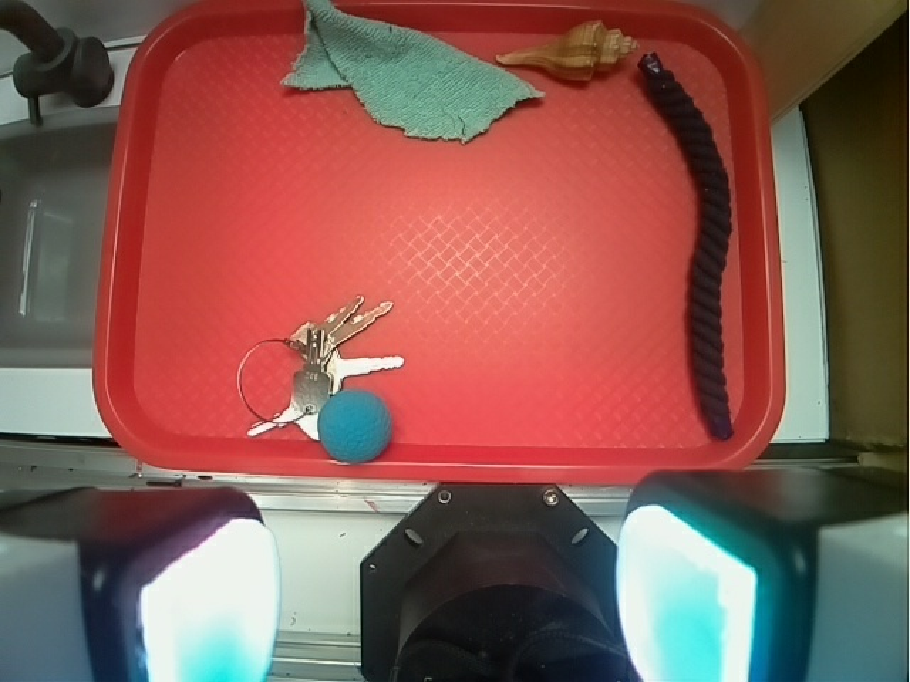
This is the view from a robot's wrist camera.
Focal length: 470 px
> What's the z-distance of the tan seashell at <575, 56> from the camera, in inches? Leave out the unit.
11.8
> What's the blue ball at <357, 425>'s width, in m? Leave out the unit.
0.043
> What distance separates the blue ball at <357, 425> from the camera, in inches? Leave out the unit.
10.6
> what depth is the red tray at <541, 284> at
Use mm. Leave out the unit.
302
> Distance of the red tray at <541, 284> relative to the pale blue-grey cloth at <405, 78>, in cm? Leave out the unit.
16.6
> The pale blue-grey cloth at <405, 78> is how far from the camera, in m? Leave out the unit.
0.310
